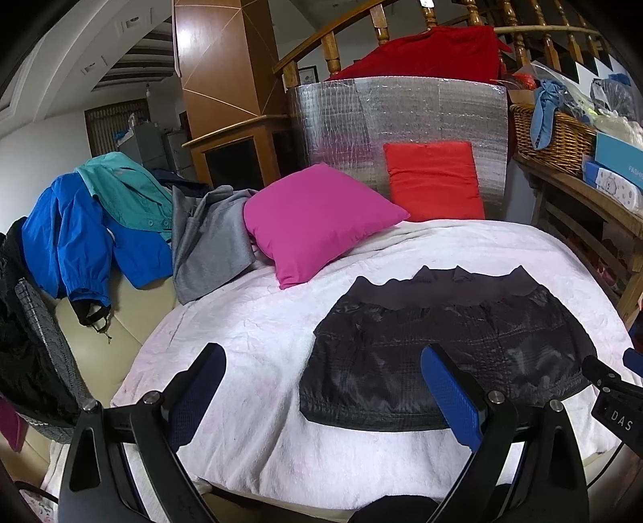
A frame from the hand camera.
less depth (the spot at pixel (523, 316) vs the spot at pixel (145, 359)):
spot at pixel (523, 316)
the red pillow at (434, 181) depth (centimetres):
87.1
pixel of the black shiny skirt:
(375, 365)
lens-to-spot at pixel (208, 339) distance (centimetres):
50.6
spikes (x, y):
Not found.
pixel of the white blanket:
(249, 338)
